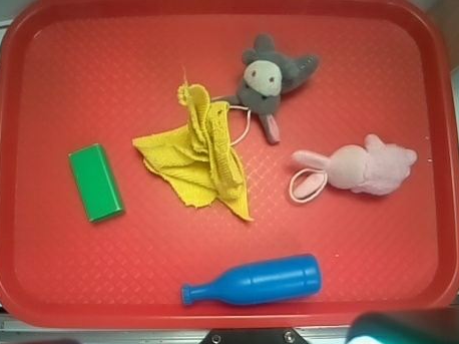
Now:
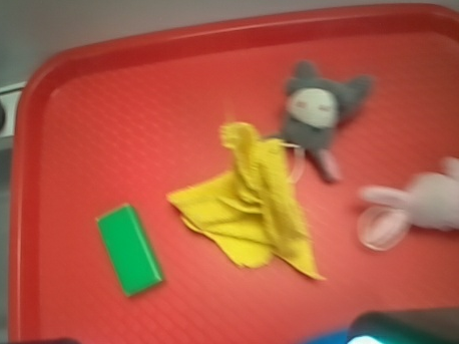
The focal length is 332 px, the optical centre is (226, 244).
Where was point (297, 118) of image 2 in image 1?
[249, 85]
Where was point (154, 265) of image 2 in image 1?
[116, 197]
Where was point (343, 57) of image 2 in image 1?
[299, 33]
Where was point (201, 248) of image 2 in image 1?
[157, 187]
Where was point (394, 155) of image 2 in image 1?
[328, 127]
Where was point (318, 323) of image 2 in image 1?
[246, 257]
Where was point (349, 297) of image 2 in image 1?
[273, 239]
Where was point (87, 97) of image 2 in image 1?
[67, 42]
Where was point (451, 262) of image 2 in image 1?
[359, 219]
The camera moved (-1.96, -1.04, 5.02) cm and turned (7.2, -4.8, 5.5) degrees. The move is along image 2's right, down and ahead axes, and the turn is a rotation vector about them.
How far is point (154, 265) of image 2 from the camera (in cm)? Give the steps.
Match in image 1: (116, 197)
Lens distortion: small
With the camera's turn undone = (116, 197) rotated by (-7.2, 4.8, -5.5) degrees = (145, 249)
Parallax in y = 249 - 265 = -16 px
Pixels from centre = 249 - 244 = 5 px
Depth = (focal length × move down - pixels from centre × move ahead) / parallax = (332 × (-1.04) - 5 × 5.02) / (-16) = (-345.28 - 25.1) / (-16) = -370.38 / (-16) = 23.1 cm
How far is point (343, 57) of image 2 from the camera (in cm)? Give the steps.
Match in image 1: (299, 33)
Lens distortion: too large to triangulate
Depth ≈ 26.0 cm
